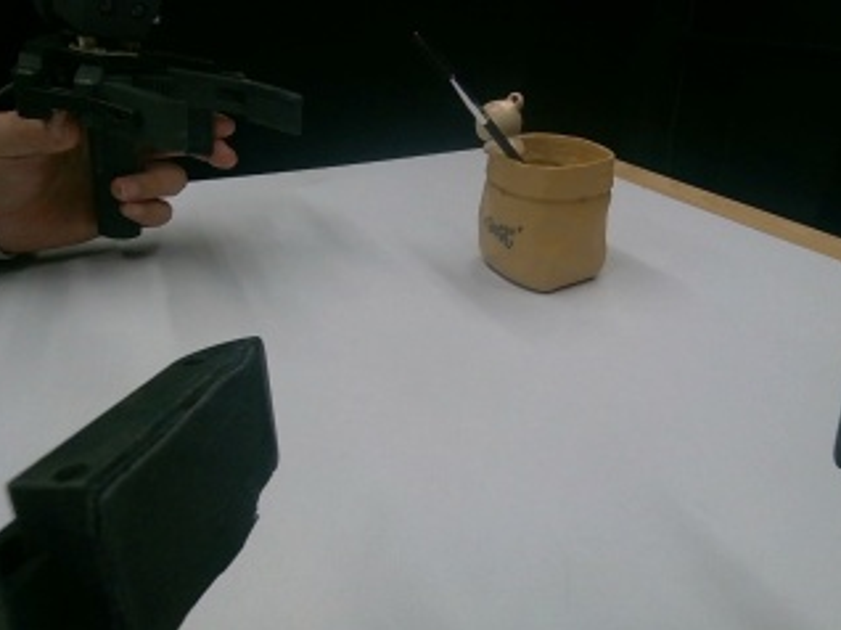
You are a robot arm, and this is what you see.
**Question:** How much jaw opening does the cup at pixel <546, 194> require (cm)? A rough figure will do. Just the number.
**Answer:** 7

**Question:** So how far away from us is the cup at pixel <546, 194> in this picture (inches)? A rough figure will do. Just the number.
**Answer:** 12

